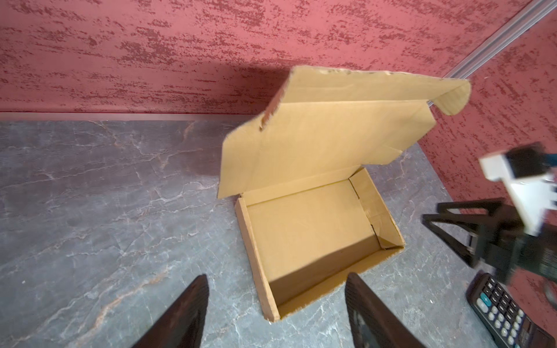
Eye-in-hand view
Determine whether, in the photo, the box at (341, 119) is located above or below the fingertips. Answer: above
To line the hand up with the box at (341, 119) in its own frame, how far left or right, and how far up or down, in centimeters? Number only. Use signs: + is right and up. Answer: +7.8, +3.5
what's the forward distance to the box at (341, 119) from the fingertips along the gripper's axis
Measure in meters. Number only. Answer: 0.175
